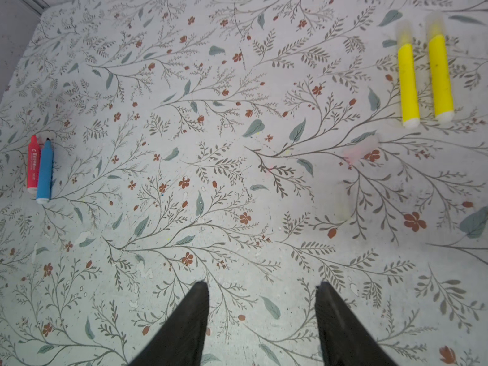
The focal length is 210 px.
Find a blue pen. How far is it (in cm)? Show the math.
Location: (46, 155)
Opposite edges: (42, 203), (48, 138)
Span in the image = sqrt((48 - 42)**2 + (203 - 138)**2) = 65 px
Real span ~ 12.1 cm
Depth = focal length * real span / span in the image = 210 * 12.1 / 65 = 39.1 cm
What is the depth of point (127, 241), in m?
0.293
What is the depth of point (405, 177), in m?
0.220
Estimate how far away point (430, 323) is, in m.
0.184
